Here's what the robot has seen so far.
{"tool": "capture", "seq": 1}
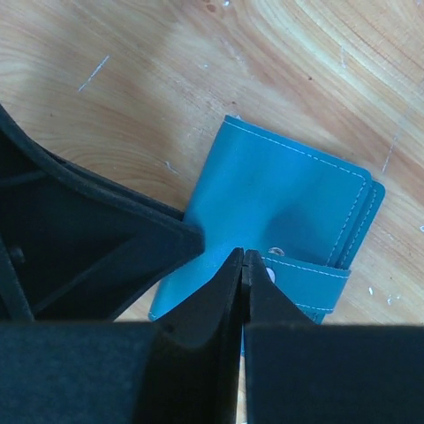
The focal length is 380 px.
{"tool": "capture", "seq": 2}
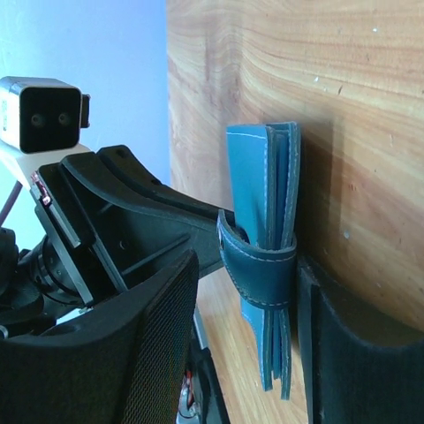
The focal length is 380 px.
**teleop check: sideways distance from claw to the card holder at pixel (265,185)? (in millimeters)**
right by 7 mm

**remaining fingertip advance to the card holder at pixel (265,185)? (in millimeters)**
10 mm

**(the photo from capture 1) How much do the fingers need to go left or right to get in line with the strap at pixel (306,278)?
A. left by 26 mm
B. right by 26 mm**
B.

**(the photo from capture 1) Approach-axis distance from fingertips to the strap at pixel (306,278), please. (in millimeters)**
5 mm

